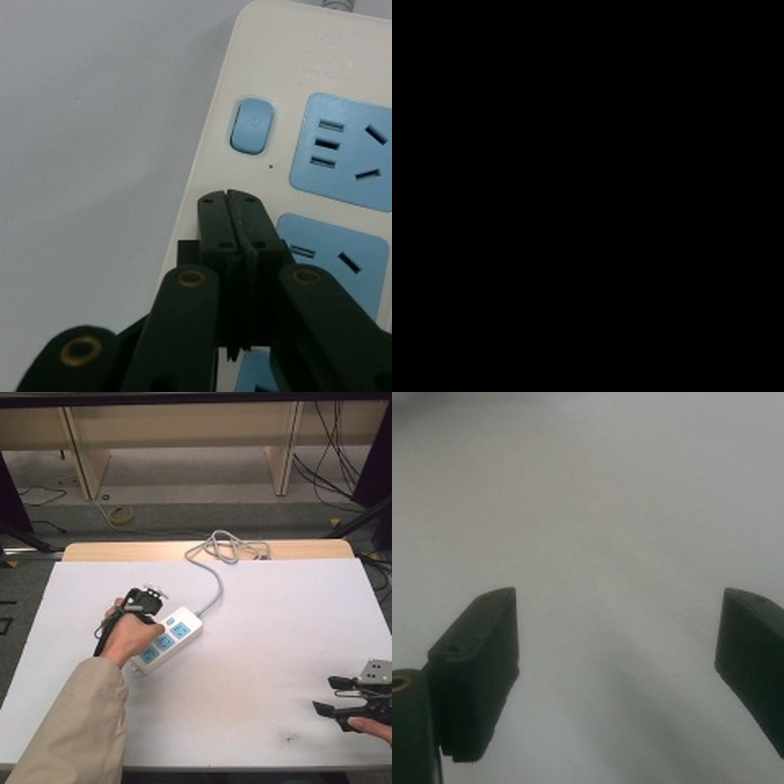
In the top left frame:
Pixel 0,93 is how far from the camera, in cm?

About 16.4 centimeters from the camera.

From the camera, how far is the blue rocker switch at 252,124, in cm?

Roughly 11.7 centimeters.

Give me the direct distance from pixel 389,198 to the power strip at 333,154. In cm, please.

About 2.2 centimeters.

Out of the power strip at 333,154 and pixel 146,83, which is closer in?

The power strip at 333,154 sits closer.

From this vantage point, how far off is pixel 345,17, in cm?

About 12.4 centimeters from the camera.

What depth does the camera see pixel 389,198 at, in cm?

11.0 centimeters, roughly.

